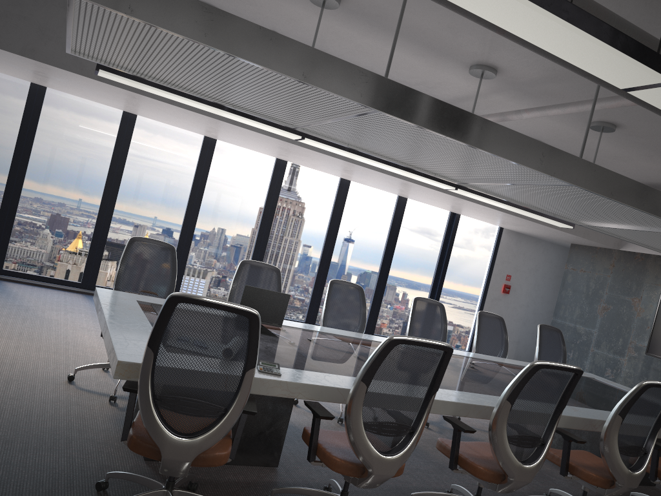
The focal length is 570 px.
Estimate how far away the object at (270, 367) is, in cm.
309.8
